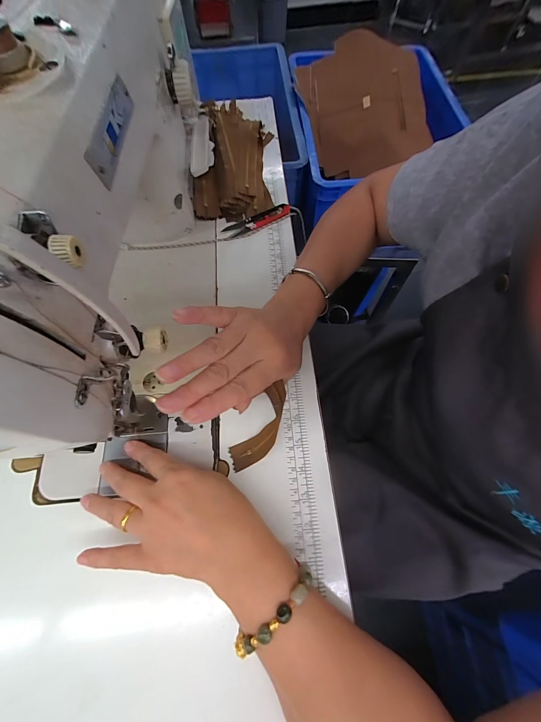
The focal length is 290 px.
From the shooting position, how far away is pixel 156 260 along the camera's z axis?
15.78 inches

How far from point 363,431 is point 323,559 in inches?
10.41

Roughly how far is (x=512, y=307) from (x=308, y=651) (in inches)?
11.18

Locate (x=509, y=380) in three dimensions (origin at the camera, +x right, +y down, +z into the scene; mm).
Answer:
(177, 15, 211)

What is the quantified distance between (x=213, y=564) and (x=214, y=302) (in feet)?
0.93

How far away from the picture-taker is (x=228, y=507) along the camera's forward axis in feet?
0.77

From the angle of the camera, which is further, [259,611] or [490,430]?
[490,430]

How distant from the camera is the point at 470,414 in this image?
243 millimetres

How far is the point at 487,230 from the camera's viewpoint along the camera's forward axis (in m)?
0.23

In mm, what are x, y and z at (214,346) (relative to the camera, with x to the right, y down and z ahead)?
(-43, -11, 221)

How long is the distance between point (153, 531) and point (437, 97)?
945mm

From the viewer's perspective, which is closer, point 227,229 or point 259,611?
point 259,611

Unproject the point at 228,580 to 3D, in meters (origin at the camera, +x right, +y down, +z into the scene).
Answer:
(-0.031, 0.162, 0.212)

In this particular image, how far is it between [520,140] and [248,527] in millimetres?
358

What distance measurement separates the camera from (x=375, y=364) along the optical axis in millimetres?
503

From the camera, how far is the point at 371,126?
0.57 meters

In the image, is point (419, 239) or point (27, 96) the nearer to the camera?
point (27, 96)

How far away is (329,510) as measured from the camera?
27.3cm

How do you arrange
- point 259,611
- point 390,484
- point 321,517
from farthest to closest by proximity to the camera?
point 390,484 → point 321,517 → point 259,611

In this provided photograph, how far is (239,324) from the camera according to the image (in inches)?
9.48

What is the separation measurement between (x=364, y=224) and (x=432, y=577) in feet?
1.44

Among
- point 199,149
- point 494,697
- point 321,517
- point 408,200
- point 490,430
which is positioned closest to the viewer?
point 490,430

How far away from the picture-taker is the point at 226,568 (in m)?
0.21
